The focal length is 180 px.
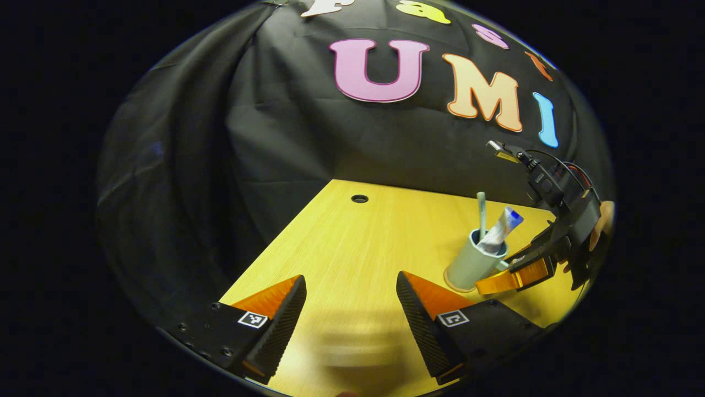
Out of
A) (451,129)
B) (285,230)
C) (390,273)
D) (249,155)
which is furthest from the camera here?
(249,155)

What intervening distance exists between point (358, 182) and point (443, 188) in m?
0.321

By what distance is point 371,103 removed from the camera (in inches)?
18.32

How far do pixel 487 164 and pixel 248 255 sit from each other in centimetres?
104.6

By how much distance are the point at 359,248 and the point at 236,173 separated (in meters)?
0.553

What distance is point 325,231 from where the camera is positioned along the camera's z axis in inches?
14.93

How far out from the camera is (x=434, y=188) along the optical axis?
1.950 feet

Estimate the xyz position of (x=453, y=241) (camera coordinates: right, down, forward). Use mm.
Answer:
(238, 108, 357)

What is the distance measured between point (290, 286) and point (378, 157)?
20.83 inches

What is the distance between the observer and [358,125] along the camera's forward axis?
1.683 ft

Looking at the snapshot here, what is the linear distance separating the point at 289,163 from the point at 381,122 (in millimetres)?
353

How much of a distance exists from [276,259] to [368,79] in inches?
23.17

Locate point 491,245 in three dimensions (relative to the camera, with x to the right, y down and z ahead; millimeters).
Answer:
(212, 77, 199)

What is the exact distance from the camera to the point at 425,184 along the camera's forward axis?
1.951ft

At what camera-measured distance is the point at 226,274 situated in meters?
0.508

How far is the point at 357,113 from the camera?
49.0cm

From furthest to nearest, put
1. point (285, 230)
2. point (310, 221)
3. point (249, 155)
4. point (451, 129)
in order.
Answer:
point (249, 155) → point (451, 129) → point (310, 221) → point (285, 230)

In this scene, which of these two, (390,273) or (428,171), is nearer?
(390,273)

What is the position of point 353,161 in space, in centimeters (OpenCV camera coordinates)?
(0.3, -15.2, 58.9)

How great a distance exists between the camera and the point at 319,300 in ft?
0.712

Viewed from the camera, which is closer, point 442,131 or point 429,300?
point 429,300

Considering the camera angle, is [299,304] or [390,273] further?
[390,273]

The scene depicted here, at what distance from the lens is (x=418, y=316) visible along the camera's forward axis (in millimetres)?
79
